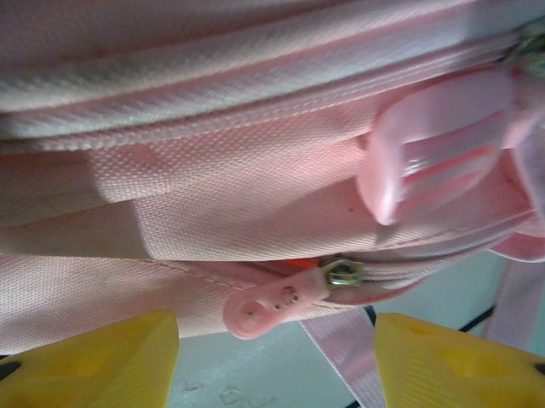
Sliding the translucent pink buckle @ (430, 145) toward the metal slider @ (342, 273)? Push it left or right, as the camera sees it?
A: right
B: left
B
From the camera's view, does putting your hand on the left side of the metal slider @ (342, 273) and pushing move the metal slider @ (342, 273) toward the translucent pink buckle @ (430, 145)?
A: no
B: yes
B
Measuring in pixels up from the bottom edge of the photo, is the metal slider @ (342, 273) at a greater height than the translucent pink buckle @ (430, 145)?
A: yes
B: no
B
By the rule that equal-sized things look smaller with distance, which of two equal-sized objects at these positions would seem largest, the metal slider @ (342, 273) or the translucent pink buckle @ (430, 145)?
A: the metal slider
B: the translucent pink buckle
B
